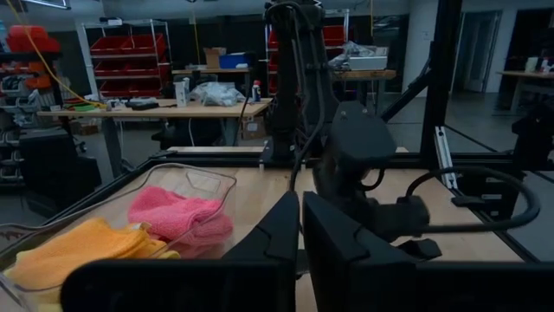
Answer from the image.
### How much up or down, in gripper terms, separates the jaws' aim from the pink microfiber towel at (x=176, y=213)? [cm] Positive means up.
-14.2

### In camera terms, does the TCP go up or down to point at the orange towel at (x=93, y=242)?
down

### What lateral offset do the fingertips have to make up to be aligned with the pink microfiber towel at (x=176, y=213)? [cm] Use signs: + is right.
-14.9

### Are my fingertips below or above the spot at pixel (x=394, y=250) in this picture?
above

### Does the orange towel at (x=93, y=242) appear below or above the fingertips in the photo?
below

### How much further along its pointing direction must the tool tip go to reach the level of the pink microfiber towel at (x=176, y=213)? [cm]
23.0

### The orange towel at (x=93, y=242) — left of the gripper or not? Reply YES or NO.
YES

